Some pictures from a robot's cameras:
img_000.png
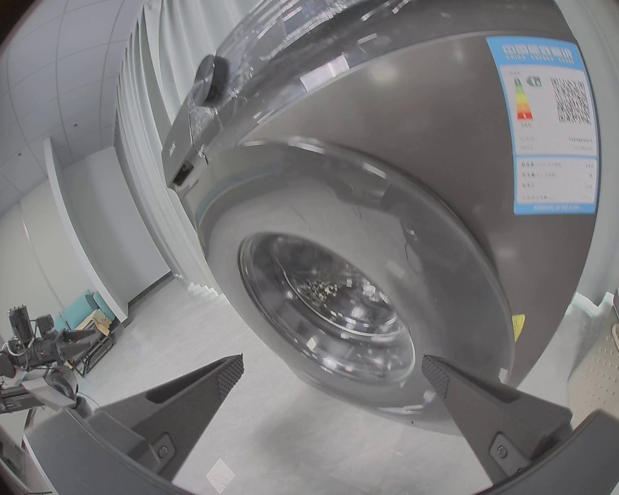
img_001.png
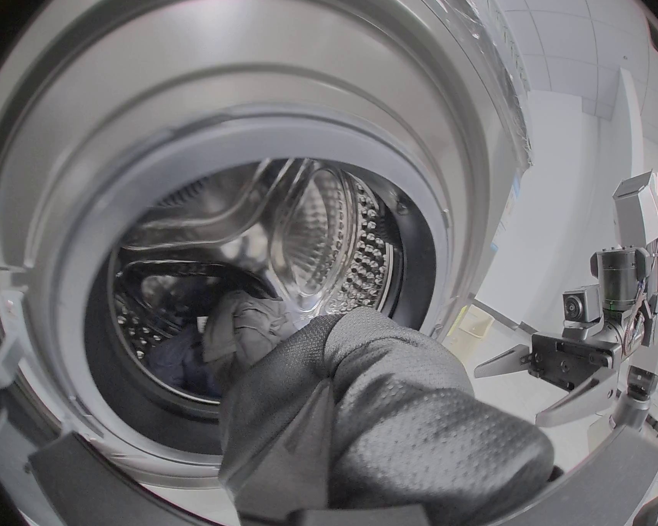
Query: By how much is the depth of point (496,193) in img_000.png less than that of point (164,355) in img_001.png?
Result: 156 millimeters
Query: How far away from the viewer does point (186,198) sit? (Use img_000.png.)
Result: Approx. 359 millimeters
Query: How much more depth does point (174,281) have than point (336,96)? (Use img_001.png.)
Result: Approx. 249 millimeters
